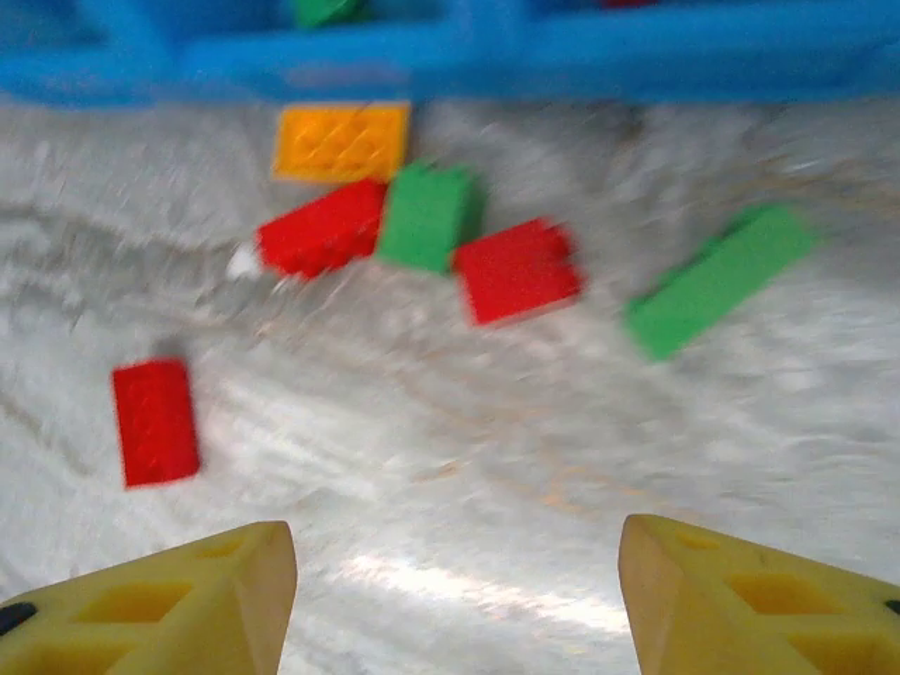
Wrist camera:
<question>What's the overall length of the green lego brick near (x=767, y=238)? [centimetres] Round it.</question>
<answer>6</answer>
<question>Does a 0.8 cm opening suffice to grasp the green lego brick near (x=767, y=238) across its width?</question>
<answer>no</answer>
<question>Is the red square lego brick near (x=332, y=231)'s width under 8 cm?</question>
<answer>yes</answer>
